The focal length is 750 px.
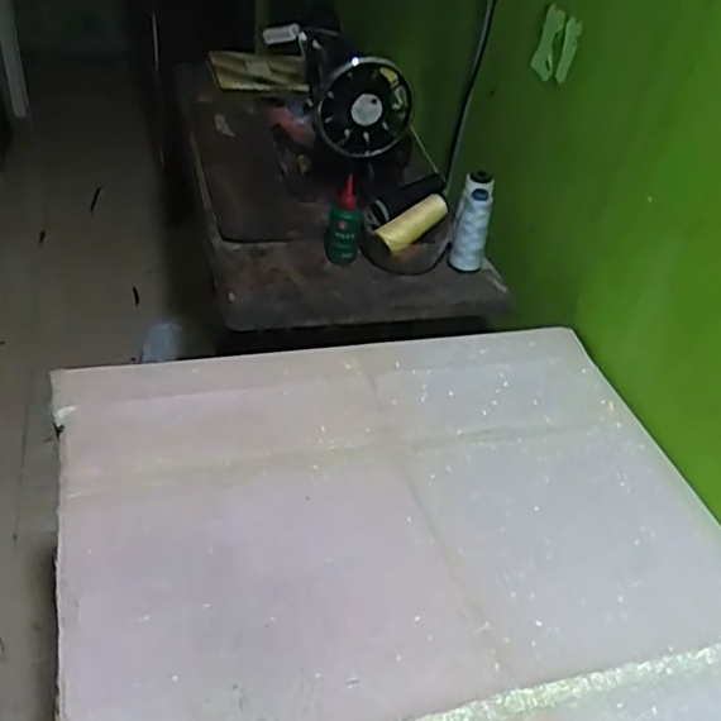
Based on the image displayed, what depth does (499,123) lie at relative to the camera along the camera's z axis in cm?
113.1

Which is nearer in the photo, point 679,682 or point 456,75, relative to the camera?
point 679,682

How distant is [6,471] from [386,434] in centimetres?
121.7

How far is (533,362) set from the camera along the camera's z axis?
874 mm

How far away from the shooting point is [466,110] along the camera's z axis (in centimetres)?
118.8

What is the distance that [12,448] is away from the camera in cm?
170.7

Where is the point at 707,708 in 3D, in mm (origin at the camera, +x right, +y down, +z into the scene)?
(271, 272, 582)

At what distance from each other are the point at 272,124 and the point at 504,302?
58.5 centimetres

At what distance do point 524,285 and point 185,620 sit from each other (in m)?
0.667

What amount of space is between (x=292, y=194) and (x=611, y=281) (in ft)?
1.688

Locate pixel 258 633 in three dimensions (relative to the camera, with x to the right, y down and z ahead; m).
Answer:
(-0.080, 0.214, 0.586)

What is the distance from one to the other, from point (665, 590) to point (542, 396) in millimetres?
246

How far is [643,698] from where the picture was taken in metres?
0.585

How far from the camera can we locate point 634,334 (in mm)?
856

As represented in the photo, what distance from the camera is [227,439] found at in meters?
0.750

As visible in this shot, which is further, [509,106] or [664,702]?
[509,106]

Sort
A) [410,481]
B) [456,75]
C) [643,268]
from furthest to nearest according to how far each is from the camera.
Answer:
[456,75] → [643,268] → [410,481]

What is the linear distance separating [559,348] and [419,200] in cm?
29.0

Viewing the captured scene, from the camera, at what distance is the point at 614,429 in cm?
81.6

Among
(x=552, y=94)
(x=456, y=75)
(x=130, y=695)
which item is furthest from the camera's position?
(x=456, y=75)

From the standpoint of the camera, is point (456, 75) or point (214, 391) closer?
point (214, 391)

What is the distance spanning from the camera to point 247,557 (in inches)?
25.25

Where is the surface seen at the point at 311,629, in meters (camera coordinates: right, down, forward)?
(-0.039, 0.214, 0.596)
